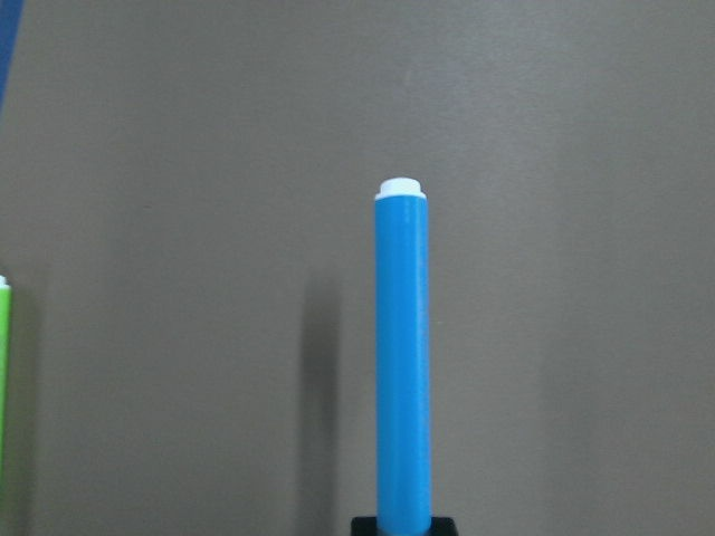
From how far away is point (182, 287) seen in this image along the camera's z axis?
0.717 ft

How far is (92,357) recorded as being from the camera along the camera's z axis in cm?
21.4

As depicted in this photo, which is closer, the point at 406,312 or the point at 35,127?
the point at 406,312

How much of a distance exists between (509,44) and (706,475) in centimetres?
21.3

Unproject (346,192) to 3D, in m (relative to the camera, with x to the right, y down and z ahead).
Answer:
(-0.005, -0.032, 0.226)

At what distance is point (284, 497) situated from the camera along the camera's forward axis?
21.5 centimetres

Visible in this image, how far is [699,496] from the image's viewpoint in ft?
0.747

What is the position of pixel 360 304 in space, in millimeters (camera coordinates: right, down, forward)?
(1, 17, 223)

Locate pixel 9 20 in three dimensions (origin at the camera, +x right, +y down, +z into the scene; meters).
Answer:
(-0.152, -0.107, 0.223)

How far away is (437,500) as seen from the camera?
22.0 centimetres

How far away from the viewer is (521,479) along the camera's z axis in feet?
0.733

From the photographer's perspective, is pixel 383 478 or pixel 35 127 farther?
pixel 35 127

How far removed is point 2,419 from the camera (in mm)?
210

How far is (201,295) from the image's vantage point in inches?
8.62

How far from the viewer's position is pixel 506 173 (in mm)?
231

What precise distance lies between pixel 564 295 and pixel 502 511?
0.322ft

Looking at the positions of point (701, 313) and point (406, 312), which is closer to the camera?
point (406, 312)

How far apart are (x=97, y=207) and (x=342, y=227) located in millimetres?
104

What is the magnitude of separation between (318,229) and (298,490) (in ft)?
0.364

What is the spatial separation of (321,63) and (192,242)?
0.320 ft

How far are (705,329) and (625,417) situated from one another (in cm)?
5.5
